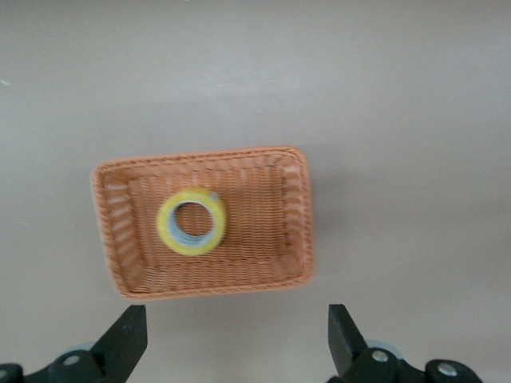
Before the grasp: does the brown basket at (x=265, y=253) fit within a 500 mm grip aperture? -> Yep.
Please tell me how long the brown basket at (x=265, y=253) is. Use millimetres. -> 341 mm.
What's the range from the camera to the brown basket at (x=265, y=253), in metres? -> 0.568 m.
